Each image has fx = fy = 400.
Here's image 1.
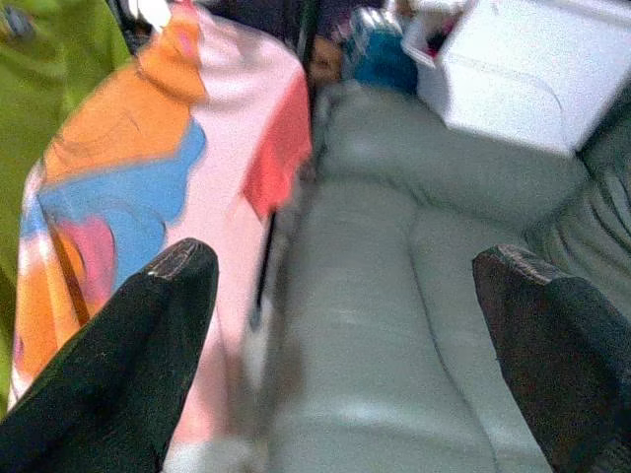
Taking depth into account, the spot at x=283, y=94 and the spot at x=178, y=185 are 17 centimetres apart.
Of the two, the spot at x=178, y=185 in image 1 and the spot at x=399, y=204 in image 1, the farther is the spot at x=399, y=204 in image 1.
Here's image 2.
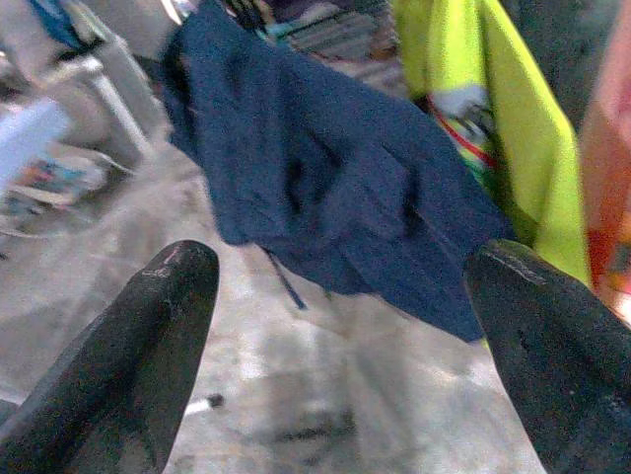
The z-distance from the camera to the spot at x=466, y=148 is 36 centimetres.
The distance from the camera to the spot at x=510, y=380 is 8 centimetres.
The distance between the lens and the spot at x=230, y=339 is 103 centimetres.
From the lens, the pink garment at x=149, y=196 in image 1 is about 40 centimetres away.
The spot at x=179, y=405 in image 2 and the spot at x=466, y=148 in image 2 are 34 centimetres apart.
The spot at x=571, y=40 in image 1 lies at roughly 82 centimetres from the camera.
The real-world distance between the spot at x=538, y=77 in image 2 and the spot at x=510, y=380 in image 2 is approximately 26 centimetres.
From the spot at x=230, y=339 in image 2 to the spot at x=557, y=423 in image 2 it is 102 centimetres.
